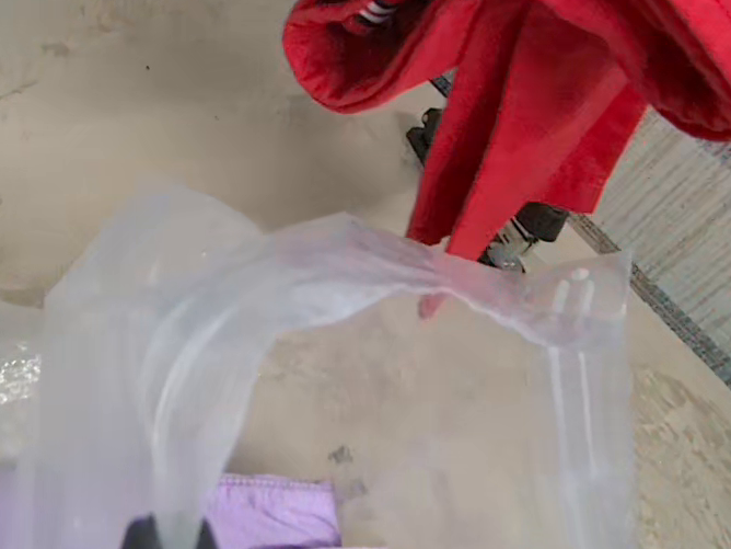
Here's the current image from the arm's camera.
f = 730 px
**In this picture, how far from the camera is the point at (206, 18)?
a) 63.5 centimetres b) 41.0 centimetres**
a)

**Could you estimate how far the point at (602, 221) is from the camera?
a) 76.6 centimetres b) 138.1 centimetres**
a)

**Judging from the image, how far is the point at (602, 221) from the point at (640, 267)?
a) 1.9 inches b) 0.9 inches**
a)

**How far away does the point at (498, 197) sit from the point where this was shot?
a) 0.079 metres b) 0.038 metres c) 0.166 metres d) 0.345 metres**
d)

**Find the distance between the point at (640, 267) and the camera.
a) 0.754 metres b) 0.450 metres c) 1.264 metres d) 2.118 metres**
a)

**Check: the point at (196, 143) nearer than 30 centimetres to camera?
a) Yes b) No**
b)

